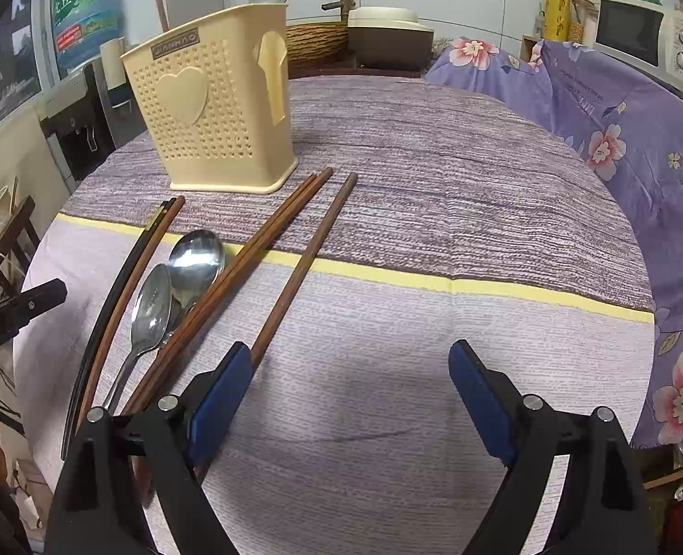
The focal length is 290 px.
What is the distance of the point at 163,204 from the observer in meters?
0.22

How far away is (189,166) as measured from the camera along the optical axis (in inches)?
8.89

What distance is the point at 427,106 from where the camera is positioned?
1.195 ft

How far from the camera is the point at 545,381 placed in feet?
0.37

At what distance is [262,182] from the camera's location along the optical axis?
0.22 m

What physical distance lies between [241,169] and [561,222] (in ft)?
0.89

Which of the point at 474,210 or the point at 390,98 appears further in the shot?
the point at 390,98

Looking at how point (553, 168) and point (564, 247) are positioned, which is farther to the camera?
point (553, 168)

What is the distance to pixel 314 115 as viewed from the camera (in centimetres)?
34.8

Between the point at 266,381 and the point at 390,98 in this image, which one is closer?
the point at 266,381

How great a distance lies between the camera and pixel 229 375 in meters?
0.09

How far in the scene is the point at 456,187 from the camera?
221 millimetres

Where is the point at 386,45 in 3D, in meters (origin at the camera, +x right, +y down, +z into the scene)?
(0.110, -0.582, 0.543)

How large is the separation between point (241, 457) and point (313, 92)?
53.0cm

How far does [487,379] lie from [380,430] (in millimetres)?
54

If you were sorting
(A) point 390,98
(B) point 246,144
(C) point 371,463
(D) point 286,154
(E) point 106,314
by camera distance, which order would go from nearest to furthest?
(C) point 371,463 → (E) point 106,314 → (B) point 246,144 → (D) point 286,154 → (A) point 390,98

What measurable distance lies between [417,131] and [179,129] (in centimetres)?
25.6

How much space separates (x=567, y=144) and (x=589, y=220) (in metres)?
0.20

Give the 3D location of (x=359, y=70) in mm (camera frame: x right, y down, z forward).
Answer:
(43, -549, 619)

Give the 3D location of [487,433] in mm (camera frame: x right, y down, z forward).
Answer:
(44, 48, 70)

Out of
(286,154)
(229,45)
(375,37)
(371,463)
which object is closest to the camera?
(371,463)

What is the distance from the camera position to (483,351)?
0.13m

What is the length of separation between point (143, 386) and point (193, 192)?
19.2cm
